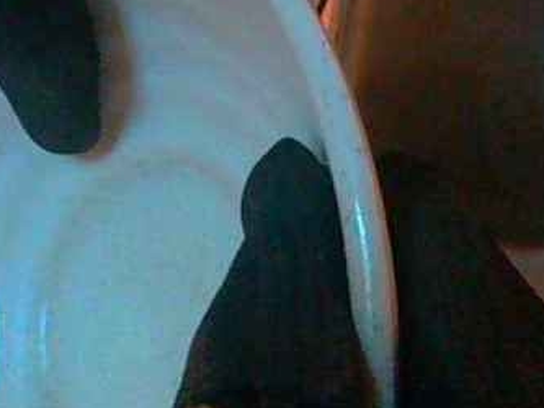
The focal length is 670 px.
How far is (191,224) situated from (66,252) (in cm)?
4.2

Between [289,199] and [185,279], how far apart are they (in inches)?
2.66

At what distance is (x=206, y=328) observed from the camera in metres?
0.068

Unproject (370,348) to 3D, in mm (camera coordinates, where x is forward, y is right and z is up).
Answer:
(65, 9, -14)

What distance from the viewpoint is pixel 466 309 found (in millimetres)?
64

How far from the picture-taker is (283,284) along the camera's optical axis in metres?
0.067

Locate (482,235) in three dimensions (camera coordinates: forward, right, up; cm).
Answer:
(7.1, 2.3, -0.3)

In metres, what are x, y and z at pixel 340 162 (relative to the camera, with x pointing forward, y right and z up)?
(0.069, 0.007, 0.004)

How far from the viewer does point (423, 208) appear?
73 mm

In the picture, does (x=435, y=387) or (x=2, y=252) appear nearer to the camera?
(x=435, y=387)

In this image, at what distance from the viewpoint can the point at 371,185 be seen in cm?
6.8

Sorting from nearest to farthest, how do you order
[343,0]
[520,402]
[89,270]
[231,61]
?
[520,402]
[231,61]
[89,270]
[343,0]

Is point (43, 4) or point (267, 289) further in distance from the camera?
point (43, 4)

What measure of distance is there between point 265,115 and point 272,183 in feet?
0.121

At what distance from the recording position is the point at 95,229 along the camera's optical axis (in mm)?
157

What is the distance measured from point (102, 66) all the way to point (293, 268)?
9.1 centimetres

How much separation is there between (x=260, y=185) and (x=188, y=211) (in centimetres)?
5.9

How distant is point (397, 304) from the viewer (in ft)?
0.224

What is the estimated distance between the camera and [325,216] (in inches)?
2.87

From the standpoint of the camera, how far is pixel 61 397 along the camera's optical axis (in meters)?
0.163

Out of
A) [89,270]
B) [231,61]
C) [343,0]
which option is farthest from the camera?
[343,0]

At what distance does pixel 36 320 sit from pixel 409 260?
12.5 cm

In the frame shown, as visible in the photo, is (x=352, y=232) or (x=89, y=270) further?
(x=89, y=270)
